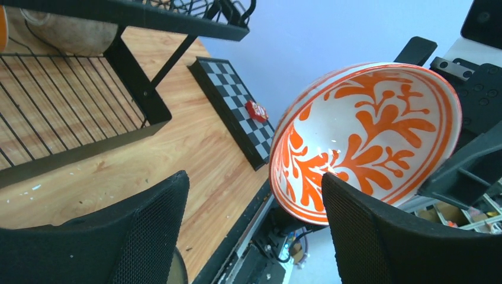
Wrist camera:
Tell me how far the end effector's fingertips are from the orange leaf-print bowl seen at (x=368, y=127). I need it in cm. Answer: 9.5 centimeters
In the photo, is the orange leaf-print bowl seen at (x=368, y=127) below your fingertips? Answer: no
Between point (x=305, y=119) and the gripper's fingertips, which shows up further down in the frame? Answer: the gripper's fingertips
